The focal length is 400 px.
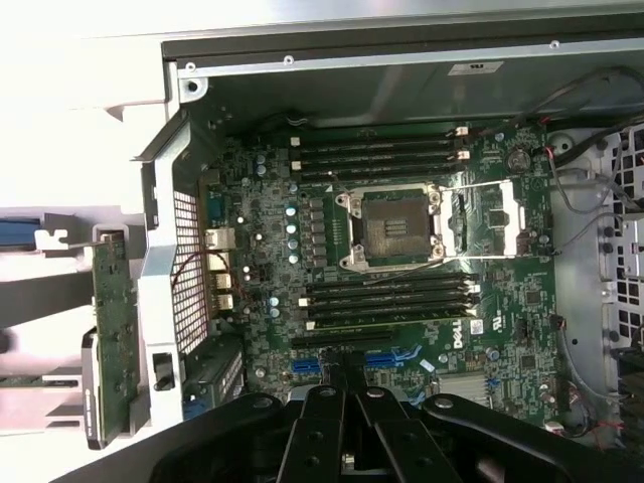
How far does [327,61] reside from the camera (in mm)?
202

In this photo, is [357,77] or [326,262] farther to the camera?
[326,262]

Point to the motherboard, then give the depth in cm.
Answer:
[403,262], 35.1 cm

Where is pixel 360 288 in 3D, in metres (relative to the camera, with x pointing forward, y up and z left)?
(0.350, -0.037, -0.035)

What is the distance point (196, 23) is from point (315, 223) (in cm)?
18.5

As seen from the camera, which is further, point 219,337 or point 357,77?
point 219,337

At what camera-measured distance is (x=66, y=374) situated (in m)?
0.342

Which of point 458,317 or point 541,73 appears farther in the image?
point 458,317

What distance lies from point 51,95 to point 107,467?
7.75 inches

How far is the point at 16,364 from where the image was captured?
363 mm

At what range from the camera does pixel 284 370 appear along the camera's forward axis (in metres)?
0.354

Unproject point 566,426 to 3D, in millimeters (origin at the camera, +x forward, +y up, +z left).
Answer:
(360, -165, -225)

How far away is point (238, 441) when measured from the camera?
93 millimetres

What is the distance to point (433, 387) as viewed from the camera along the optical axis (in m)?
0.356

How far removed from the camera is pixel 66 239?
0.246 m

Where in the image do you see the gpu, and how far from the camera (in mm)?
(113, 312), 307 mm

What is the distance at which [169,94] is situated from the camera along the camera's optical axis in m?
0.200

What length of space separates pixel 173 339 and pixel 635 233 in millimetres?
311

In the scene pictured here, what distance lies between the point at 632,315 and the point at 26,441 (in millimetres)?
571
